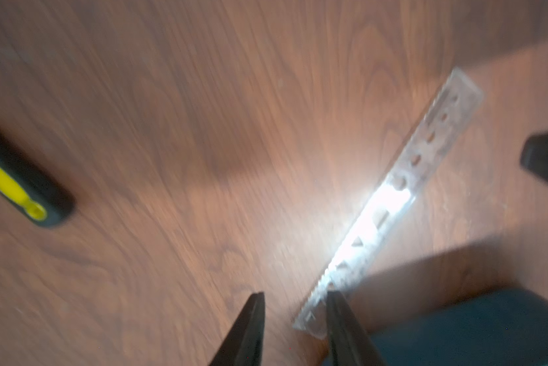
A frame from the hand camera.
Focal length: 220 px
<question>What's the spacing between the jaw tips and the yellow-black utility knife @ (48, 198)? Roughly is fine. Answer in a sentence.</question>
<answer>Distance from the claw tips to the yellow-black utility knife @ (48, 198) is estimated at 15 centimetres.</answer>
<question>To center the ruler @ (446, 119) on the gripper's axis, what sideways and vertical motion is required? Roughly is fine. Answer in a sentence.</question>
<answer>The sideways and vertical offset from the gripper's axis to the ruler @ (446, 119) is 11 centimetres right and 5 centimetres up.</answer>
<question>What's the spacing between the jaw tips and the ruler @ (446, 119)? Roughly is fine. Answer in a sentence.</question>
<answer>Distance from the claw tips to the ruler @ (446, 119) is estimated at 15 centimetres.</answer>
